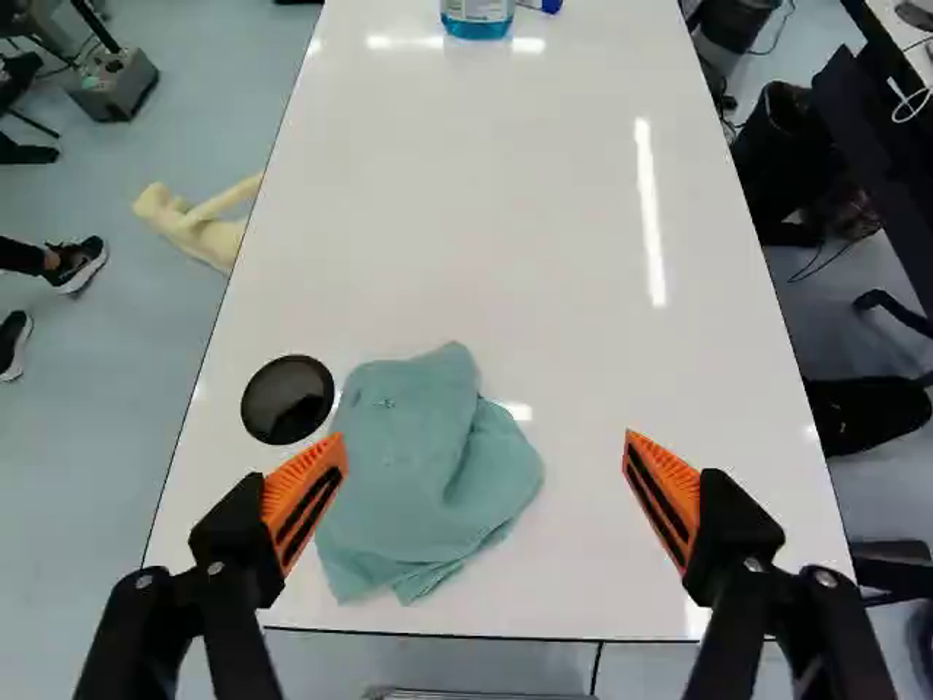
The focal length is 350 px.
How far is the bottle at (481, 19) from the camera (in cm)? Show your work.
Actual span ~ 10.5 cm
Edges: (442, 19), (512, 19)
Apparent span = 512 - 442 = 70 px
Depth = focal length * actual span / apparent span = 350 * 10.5 / 70 = 52.5 cm
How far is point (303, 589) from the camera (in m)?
0.265
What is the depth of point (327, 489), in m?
0.163
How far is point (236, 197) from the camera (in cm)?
108.4
